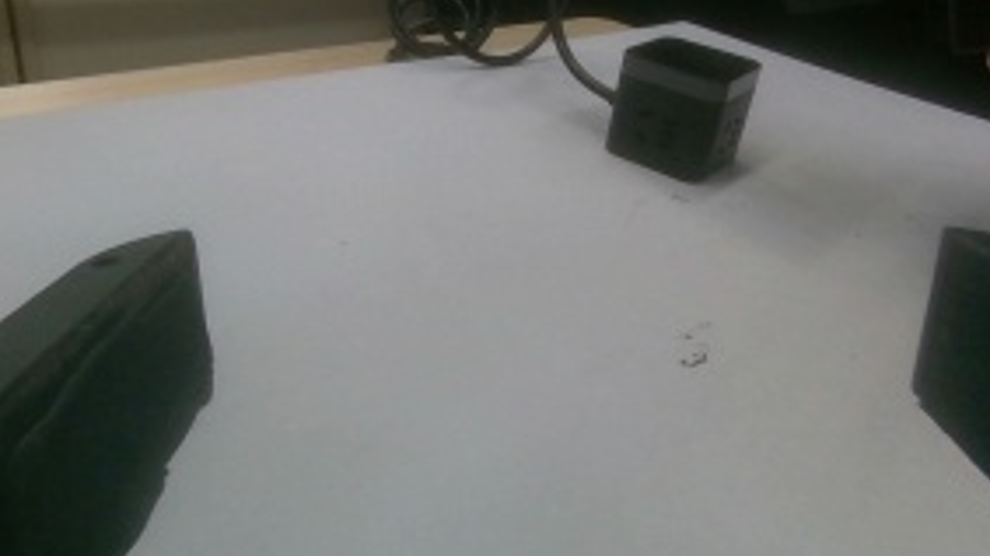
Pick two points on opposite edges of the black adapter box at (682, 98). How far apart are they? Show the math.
True size: about 7.5 cm
Opposite edges: (662, 170), (698, 42)
Apparent size = sqrt((698 - 662)^2 + (170 - 42)^2) = 133 px
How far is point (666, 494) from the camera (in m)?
0.212
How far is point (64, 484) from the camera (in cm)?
6.5
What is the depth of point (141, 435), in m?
0.077
